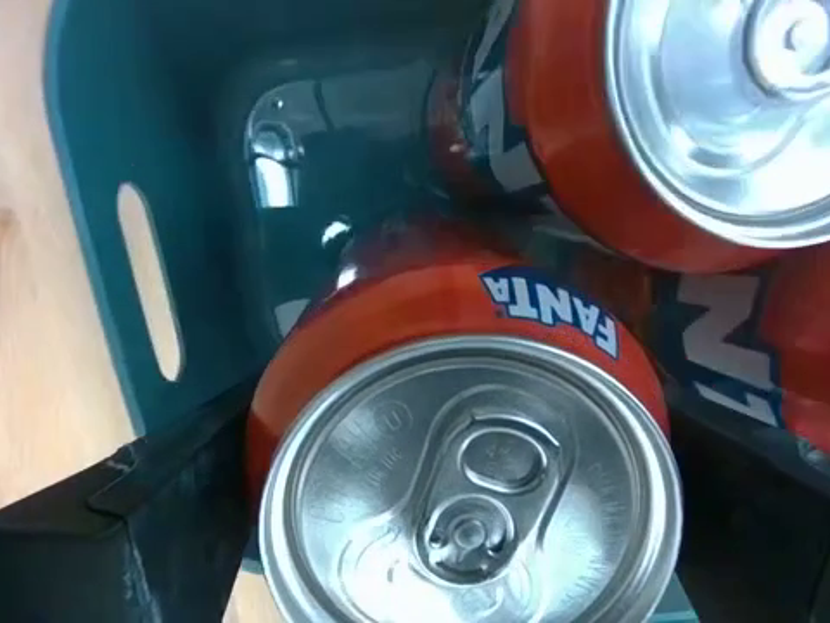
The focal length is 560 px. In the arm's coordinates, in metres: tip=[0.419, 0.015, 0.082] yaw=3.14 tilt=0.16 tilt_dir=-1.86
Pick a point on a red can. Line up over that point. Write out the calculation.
Red can: at (471, 466)
Where the gripper would land: (461, 406)
Gap right in the picture ≈ -0.004 m
Gap up in the picture ≈ 0.006 m, after correcting for the viewing angle (in raw pixels, the point is below the landing spot)
Picture right, in the arm's axes = (cos(yaw), sin(yaw)) = (cos(3.14), sin(3.14)) = (-1.000, 0.002)
Picture up, in the arm's axes = (-sin(yaw), cos(yaw)) = (-0.002, -1.000)
Move = gap right × picture right + gap up × picture up = -0.004 × (-1.000, 0.002) + 0.006 × (-0.002, -1.000) = (0.004, -0.006) m
Target = tip + move = (0.419, 0.015) + (0.004, -0.006) = (0.423, 0.009) m
Distance to move = √(0.004² + (-0.006)²) = 0.007 m
Lined up before the move (within 0.02 m)? 0.007 < 0.02, so yes
